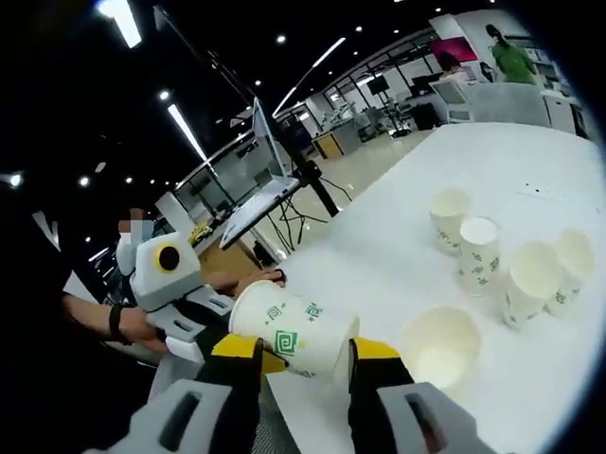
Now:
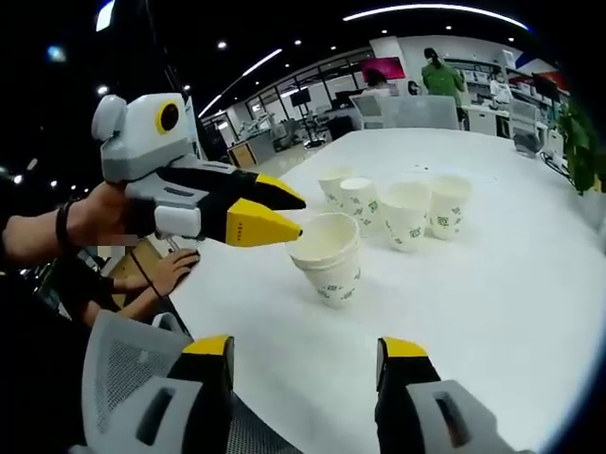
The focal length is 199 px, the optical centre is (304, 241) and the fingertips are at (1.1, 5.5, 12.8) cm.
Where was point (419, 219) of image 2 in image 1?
[541, 305]
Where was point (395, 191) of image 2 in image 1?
[522, 256]
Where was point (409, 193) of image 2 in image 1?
[537, 263]
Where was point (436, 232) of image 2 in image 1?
[550, 307]
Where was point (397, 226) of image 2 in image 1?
[517, 306]
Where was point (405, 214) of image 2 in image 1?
[530, 300]
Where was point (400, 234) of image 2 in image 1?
[517, 314]
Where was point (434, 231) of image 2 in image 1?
[548, 306]
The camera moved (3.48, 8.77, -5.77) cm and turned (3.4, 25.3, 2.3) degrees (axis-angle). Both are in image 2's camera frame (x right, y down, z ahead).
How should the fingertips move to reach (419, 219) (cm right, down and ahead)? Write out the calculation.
Match in image 1: (541, 305)
Lens distortion: too large to triangulate
Depth: about 21.9 cm
Right of the camera: about 14.5 cm
Down from the camera: about -2.7 cm
Offset = (right, down, depth) - fingertips = (14.5, -2.7, 21.9) - (1.1, 5.5, 12.8) = (13.4, -8.2, 9.1) cm
If I closed now, would that point be between the fingertips? no
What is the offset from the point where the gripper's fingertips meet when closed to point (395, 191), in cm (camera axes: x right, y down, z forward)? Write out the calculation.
Match in image 1: (522, 256)
Lens distortion: too large to triangulate
Depth: about 24.8 cm
Right of the camera: about 12.6 cm
Down from the camera: about -6.9 cm
Offset = (right, down, depth) - fingertips = (12.6, -6.9, 24.8) - (1.1, 5.5, 12.8) = (11.5, -12.4, 12.0) cm
If I closed now, would that point be between the fingertips? no
